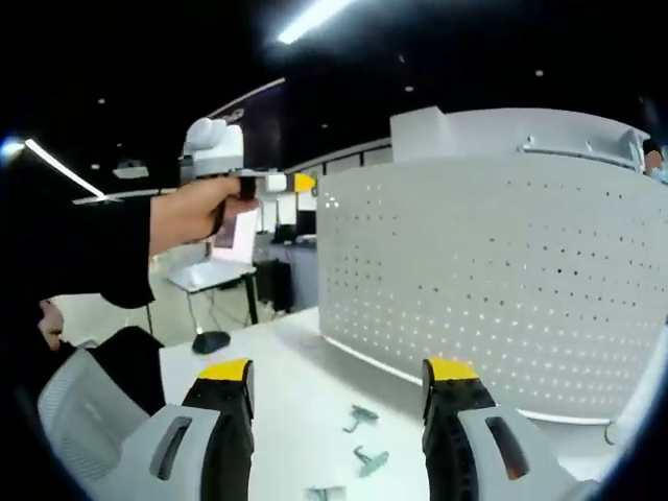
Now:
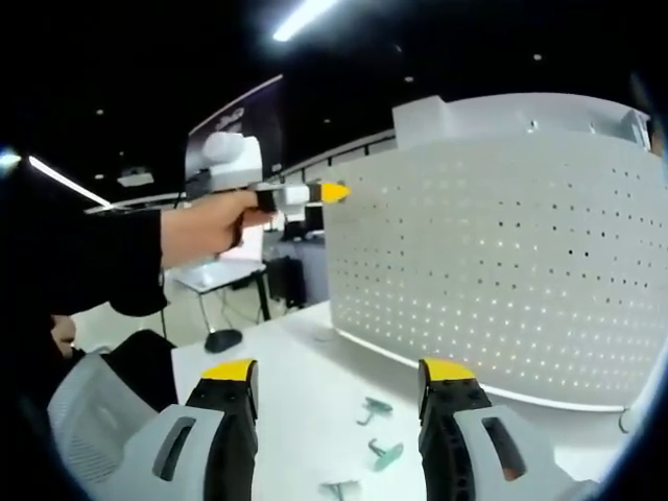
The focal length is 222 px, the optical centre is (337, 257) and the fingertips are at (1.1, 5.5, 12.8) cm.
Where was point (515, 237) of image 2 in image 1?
[505, 255]
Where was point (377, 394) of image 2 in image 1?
[363, 401]
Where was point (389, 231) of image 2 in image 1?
[381, 242]
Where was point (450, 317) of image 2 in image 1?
[438, 330]
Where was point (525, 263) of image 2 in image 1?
[514, 280]
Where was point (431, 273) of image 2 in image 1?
[420, 287]
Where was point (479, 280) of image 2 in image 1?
[468, 295]
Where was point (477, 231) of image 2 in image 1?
[468, 247]
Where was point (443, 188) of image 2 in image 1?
[435, 203]
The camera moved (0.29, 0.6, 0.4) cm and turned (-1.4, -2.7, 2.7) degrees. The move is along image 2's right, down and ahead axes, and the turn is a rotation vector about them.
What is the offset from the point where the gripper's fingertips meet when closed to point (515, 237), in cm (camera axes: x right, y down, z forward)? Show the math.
Match in image 1: (505, 255)
Lens distortion: too large to triangulate
Estimated depth: about 20.5 cm
Right of the camera: about 21.7 cm
Down from the camera: about -2.5 cm
From the fingertips = (right, down, depth) - fingertips = (21.7, -2.5, 20.5) - (1.1, 5.5, 12.8) = (20.6, -8.0, 7.7) cm
If I closed now, would that point be between the fingertips? no
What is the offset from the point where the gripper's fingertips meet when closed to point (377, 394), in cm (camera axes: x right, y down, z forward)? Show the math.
Match in image 1: (363, 401)
Lens distortion: too large to triangulate
Estimated depth: about 29.4 cm
Right of the camera: about 6.3 cm
Down from the camera: about 21.3 cm
From the fingertips = (right, down, depth) - fingertips = (6.3, 21.3, 29.4) - (1.1, 5.5, 12.8) = (5.2, 15.8, 16.6) cm
If I closed now, would that point be between the fingertips? no
